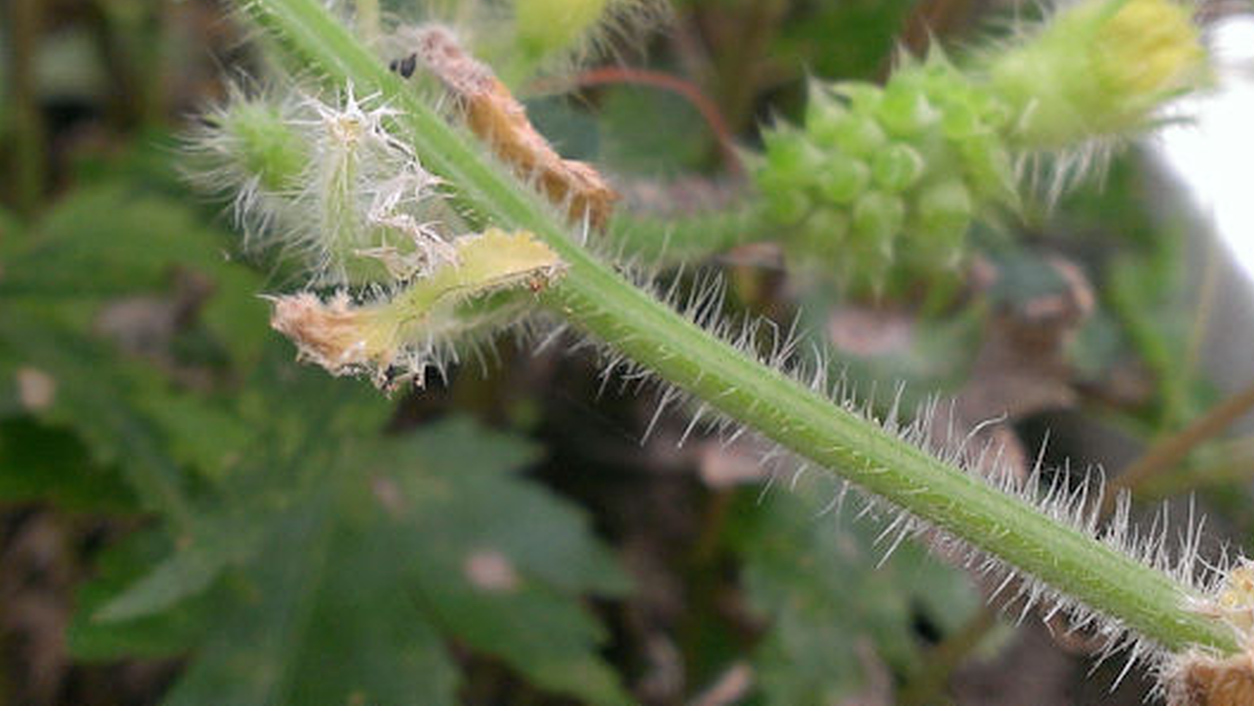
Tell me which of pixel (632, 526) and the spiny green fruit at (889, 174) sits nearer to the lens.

spiny green fruit at (889, 174)

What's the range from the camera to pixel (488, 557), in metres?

0.114

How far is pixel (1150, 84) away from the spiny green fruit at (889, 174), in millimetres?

17

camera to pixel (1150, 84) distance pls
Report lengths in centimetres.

9.9

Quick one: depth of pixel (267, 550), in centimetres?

10.4

